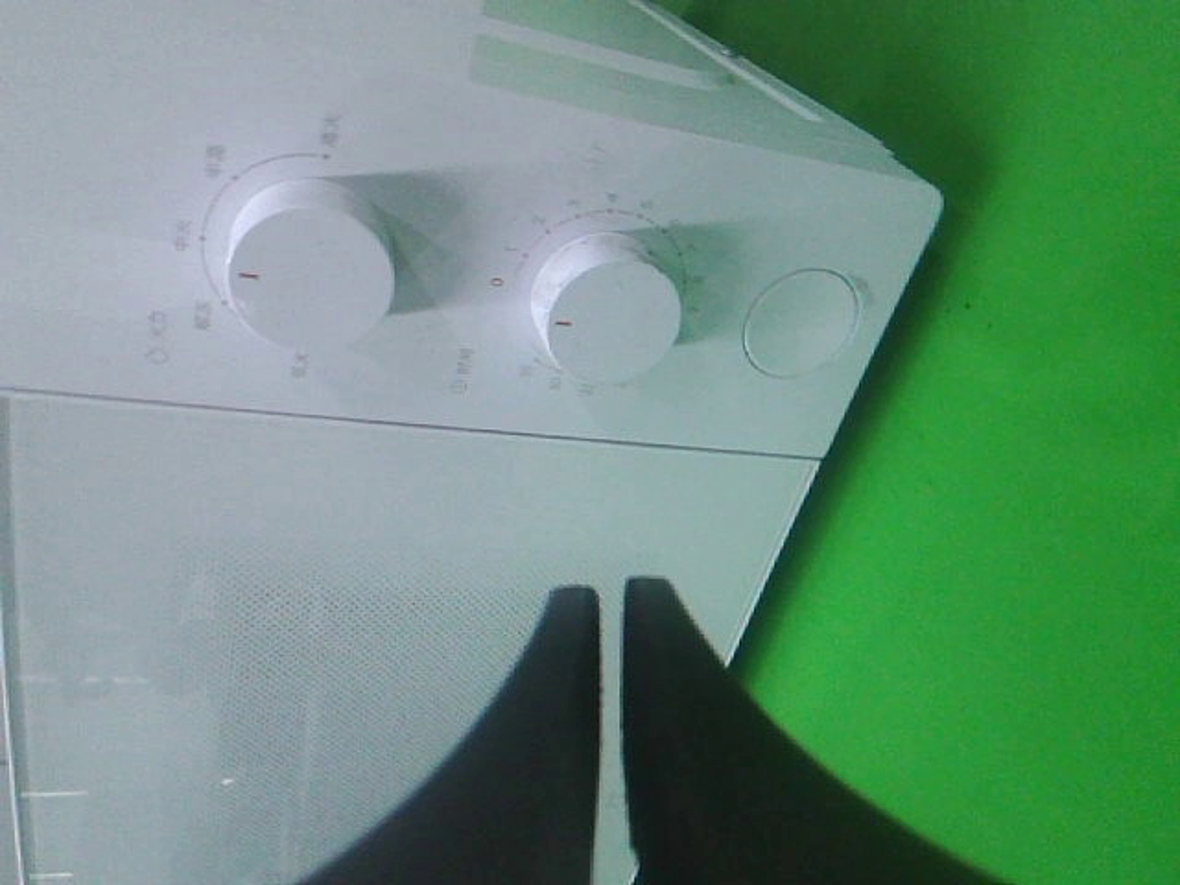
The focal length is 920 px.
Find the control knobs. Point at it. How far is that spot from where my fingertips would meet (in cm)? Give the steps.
Where the fingertips would meet: pixel (592, 648), depth ≈ 12.0 cm
Control knobs: pixel (607, 306), depth ≈ 22.8 cm
Forward = object depth - fingertip depth = 22.8 - 12.0 = 10.8 cm
Right of the fingertips ≈ 0.4 cm
Down from the fingertips ≈ -5.7 cm
Total distance = √(forward² + right² + down²) = √(10.8² + 0.4² + (-5.7)²) = 12.2 cm
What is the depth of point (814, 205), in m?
0.245
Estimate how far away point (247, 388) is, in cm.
23.2
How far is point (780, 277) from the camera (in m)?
0.254
